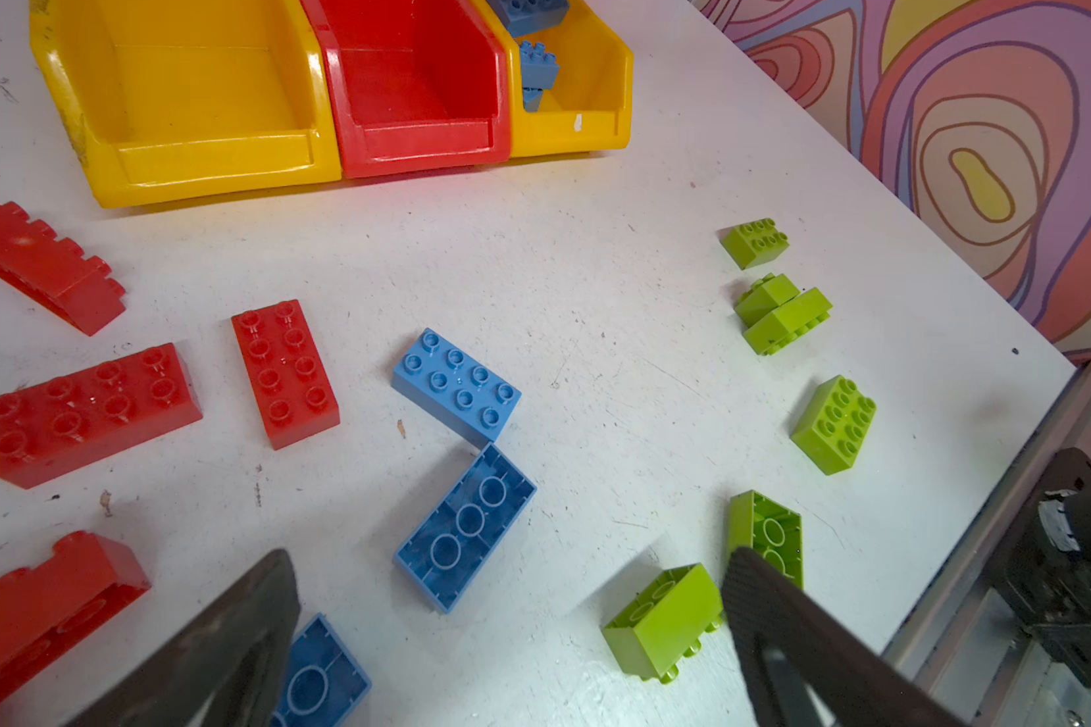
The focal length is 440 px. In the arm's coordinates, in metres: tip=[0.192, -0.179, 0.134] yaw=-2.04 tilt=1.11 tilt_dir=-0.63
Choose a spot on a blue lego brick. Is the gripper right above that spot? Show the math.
Blue lego brick: at (447, 550)
Where the gripper would land: (420, 623)
Error right in the image: about 0.007 m
Error up in the image: about 0.025 m
Image right, in the arm's axes = (cos(yaw), sin(yaw)) = (cos(-2.04), sin(-2.04)) = (-0.452, -0.892)
Image up, in the arm's axes = (-sin(yaw), cos(yaw)) = (0.892, -0.452)
Move = error right * image right + error up * image up = 0.007 * (-0.452, -0.892) + 0.025 * (0.892, -0.452) = (0.019, -0.018) m
New position = tip + move = (0.192, -0.179) + (0.019, -0.018) = (0.211, -0.197) m
Length of the move = sqrt(0.019^2 + (-0.018)^2) = 0.026 m
Lined up (within 0.02 m)? 0.026 >= 0.02, so no
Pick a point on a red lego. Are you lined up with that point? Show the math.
Red lego: at (74, 604)
Where the gripper would land: (420, 623)
Error right in the image: about -0.117 m
Error up in the image: about 0.002 m
Image right, in the arm's axes = (cos(yaw), sin(yaw)) = (cos(-2.04), sin(-2.04)) = (-0.452, -0.892)
Image up, in the arm's axes = (-sin(yaw), cos(yaw)) = (0.892, -0.452)
Move = error right * image right + error up * image up = -0.117 * (-0.452, -0.892) + 0.002 * (0.892, -0.452) = (0.055, 0.103) m
New position = tip + move = (0.192, -0.179) + (0.055, 0.103) = (0.247, -0.076) m
Length of the move = sqrt(0.055^2 + 0.103^2) = 0.117 m
Lined up (within 0.02 m)? 0.117 >= 0.02, so no
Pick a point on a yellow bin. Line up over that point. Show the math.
Yellow bin: at (174, 43)
Where the gripper would land: (420, 623)
Error right in the image: about -0.213 m
Error up in the image: about 0.330 m
Image right, in the arm's axes = (cos(yaw), sin(yaw)) = (cos(-2.04), sin(-2.04)) = (-0.452, -0.892)
Image up, in the arm's axes = (-sin(yaw), cos(yaw)) = (0.892, -0.452)
Move = error right * image right + error up * image up = -0.213 * (-0.452, -0.892) + 0.330 * (0.892, -0.452) = (0.391, 0.041) m
New position = tip + move = (0.192, -0.179) + (0.391, 0.041) = (0.583, -0.138) m
Length of the move = sqrt(0.391^2 + 0.041^2) = 0.393 m
Lined up already (within 0.02 m)? 0.393 >= 0.02, so no
